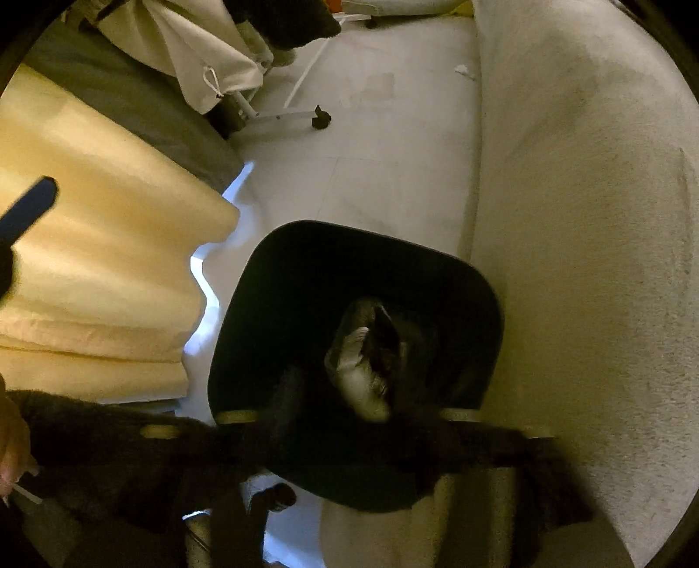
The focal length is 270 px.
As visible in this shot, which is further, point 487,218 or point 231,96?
point 231,96

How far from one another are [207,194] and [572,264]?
1.961 feet

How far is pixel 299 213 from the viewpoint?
55.5cm

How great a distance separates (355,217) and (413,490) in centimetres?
47.1

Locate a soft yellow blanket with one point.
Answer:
[100,271]

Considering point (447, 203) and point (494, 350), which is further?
point (447, 203)

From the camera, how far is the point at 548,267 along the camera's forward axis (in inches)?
4.77

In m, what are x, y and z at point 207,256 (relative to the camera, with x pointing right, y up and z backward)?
(-0.358, 0.096, -0.608)

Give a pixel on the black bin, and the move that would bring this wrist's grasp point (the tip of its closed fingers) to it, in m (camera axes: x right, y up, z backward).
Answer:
(244, 315), offset (-0.098, 0.017, -0.108)

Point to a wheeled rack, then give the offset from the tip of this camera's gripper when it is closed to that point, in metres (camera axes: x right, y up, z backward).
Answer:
(285,112), offset (-0.164, 0.500, -0.429)

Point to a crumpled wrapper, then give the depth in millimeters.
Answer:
[364,355], 161 millimeters

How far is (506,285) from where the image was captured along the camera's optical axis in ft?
0.58

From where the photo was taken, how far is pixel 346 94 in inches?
23.25

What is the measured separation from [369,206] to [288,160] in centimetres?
25.4

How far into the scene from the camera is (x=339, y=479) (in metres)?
0.18

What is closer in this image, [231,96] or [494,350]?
[494,350]

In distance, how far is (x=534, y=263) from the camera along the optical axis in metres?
0.14

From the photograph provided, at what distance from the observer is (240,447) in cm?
6.2

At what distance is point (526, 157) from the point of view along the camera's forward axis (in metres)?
0.17

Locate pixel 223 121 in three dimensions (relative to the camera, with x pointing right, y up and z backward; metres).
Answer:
(-0.331, 0.454, -0.538)

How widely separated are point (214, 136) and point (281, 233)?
18.60 inches
